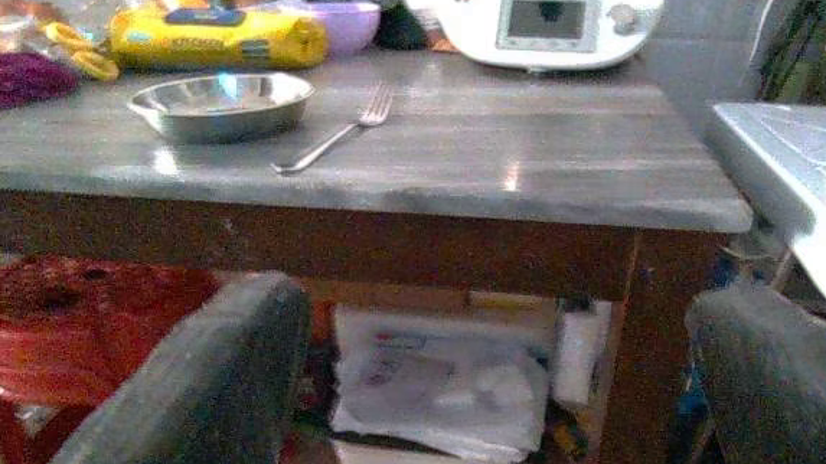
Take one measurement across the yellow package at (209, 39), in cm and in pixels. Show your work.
Physical size ≈ 26.0 cm
Opposite edges: (110, 39), (326, 39)
Size in pixels = 326 − 110 = 216 px
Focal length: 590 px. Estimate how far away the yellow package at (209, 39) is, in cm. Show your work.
Depth = focal length × physical size ÷ size in pixels = 590 × 26.0 ÷ 216 = 71.0 cm
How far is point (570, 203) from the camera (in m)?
0.39
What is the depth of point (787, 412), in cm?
7.2
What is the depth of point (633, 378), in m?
0.47
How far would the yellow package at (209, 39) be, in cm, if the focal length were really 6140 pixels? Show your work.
Depth = focal length × physical size ÷ size in pixels = 6140 × 26.0 ÷ 216 = 739.1 cm
